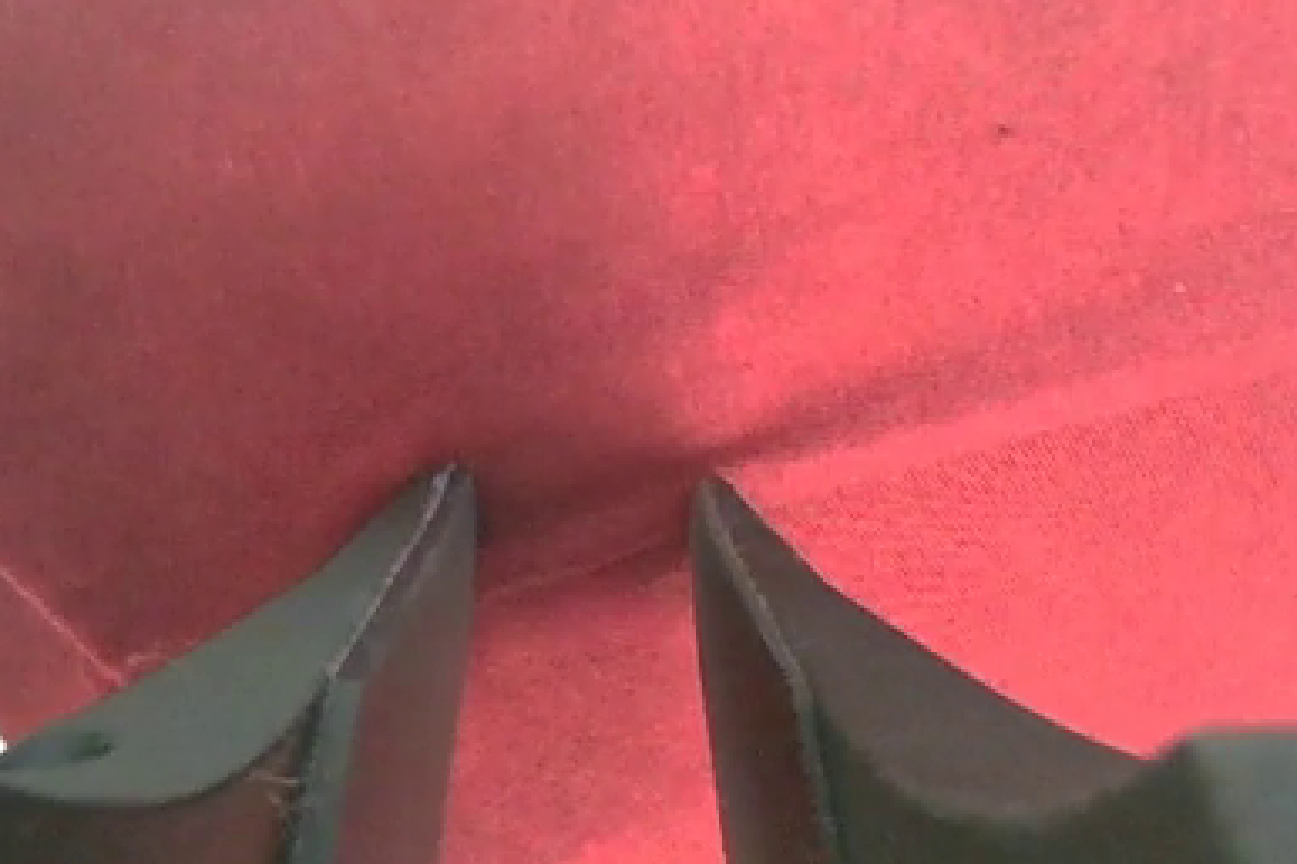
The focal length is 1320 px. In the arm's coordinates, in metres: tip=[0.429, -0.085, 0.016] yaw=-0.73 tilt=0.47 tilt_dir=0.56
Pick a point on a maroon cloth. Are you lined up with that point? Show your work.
Maroon cloth: at (992, 42)
Where the gripper would land: (569, 501)
Error right in the image ≈ 0.043 m
Error up in the image ≈ 0.051 m
Image right, in the arm's axes = (cos(yaw), sin(yaw)) = (cos(-0.73), sin(-0.73)) = (0.745, -0.667)
Image up, in the arm's axes = (-sin(yaw), cos(yaw)) = (0.667, 0.745)
Move = error right * image right + error up * image up = 0.043 * (0.745, -0.667) + 0.051 * (0.667, 0.745) = (0.066, 0.009) m
Goal = tip + move = (0.429, -0.085) + (0.066, 0.009) = (0.495, -0.076) m
Length of the move = sqrt(0.066^2 + 0.009^2) = 0.067 m
Lined up (within 0.02 m)? 0.067 >= 0.02, so no
